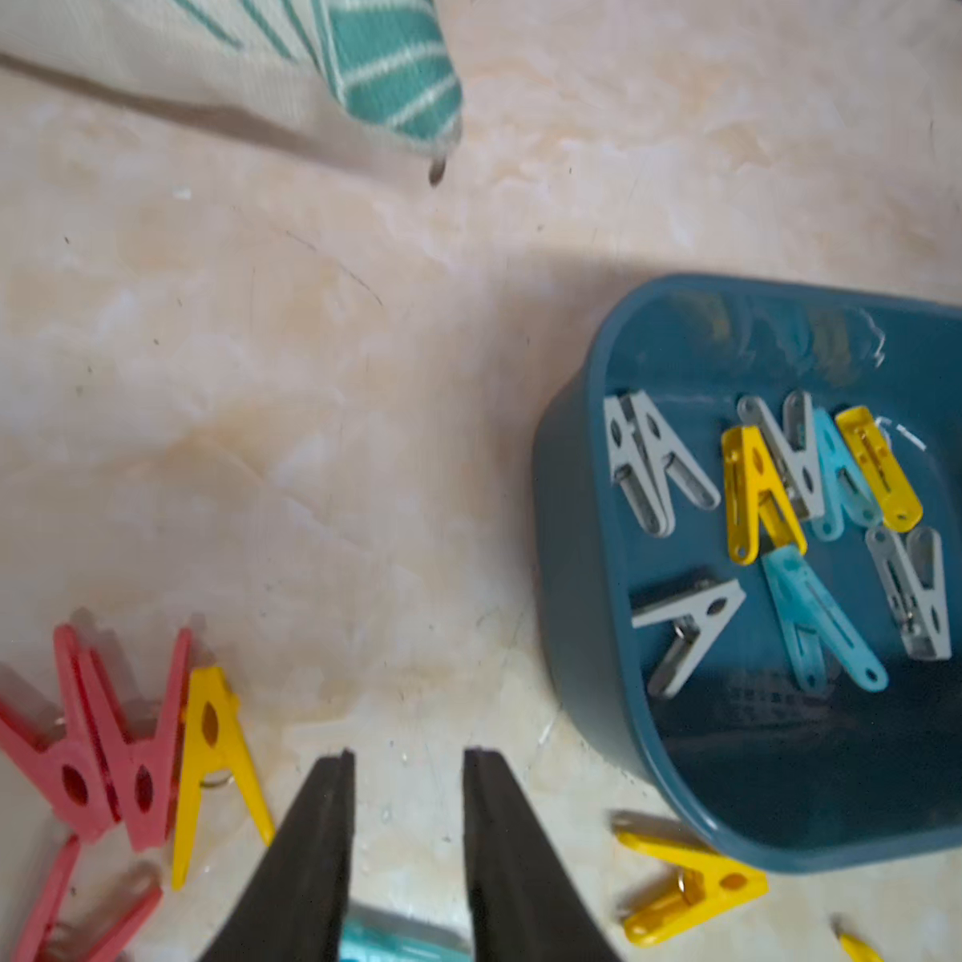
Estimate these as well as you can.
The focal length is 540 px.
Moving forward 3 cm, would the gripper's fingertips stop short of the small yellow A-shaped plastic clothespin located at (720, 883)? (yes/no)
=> Yes
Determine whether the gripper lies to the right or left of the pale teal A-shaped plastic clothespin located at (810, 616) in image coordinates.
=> Left
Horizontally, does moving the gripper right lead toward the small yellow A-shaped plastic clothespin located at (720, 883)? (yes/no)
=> Yes
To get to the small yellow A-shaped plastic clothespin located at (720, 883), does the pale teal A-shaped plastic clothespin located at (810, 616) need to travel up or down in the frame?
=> Down
